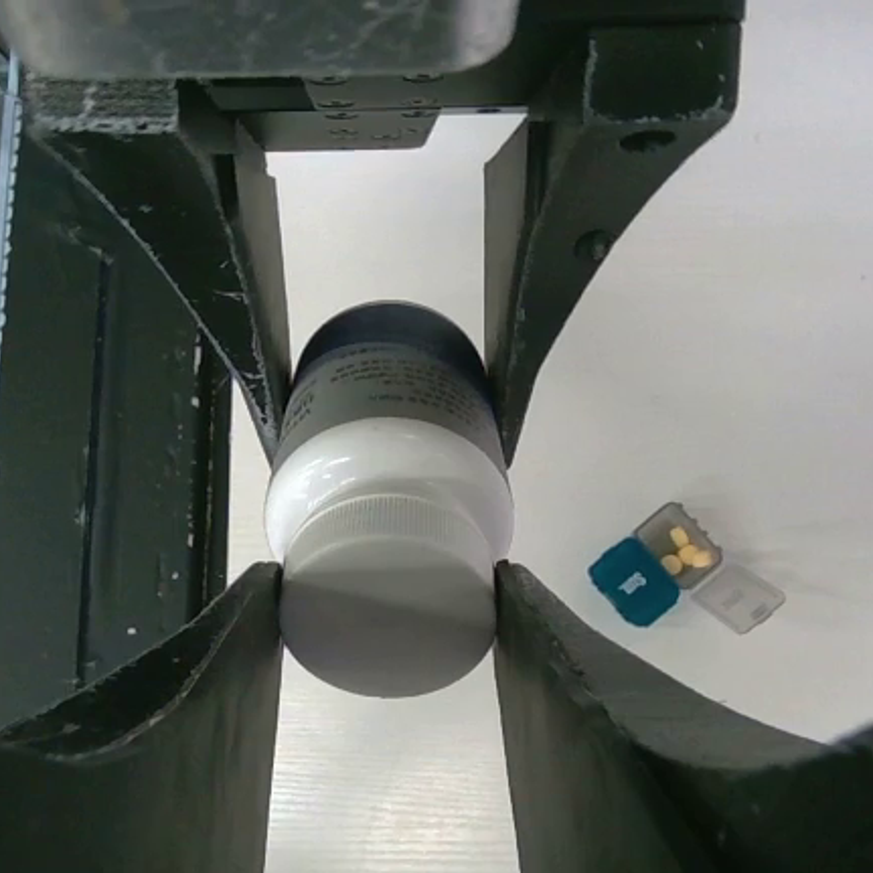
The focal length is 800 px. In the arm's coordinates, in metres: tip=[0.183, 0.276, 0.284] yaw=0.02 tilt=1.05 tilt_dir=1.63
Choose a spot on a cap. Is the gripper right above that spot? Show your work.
Cap: pixel (389, 590)
Going straight down, the gripper lands at: (389, 580)
Offset right in the image ≈ 0.001 m
Offset up in the image ≈ -0.003 m
Image right, in the arm's axes = (cos(yaw), sin(yaw)) = (cos(0.02), sin(0.02)) = (1.000, 0.020)
Image up, in the arm's axes = (-sin(yaw), cos(yaw)) = (-0.020, 1.000)
Move = offset right × image right + offset up × image up = 0.001 × (1.000, 0.020) + (-0.003) × (-0.020, 1.000) = (0.001, -0.003) m
New position = tip + move = (0.183, 0.276) + (0.001, -0.003) = (0.184, 0.273) m
Length of the move = √(0.001² + (-0.003)²) = 0.003 m
Lined up (within 0.02 m)? 0.003 < 0.02, so yes
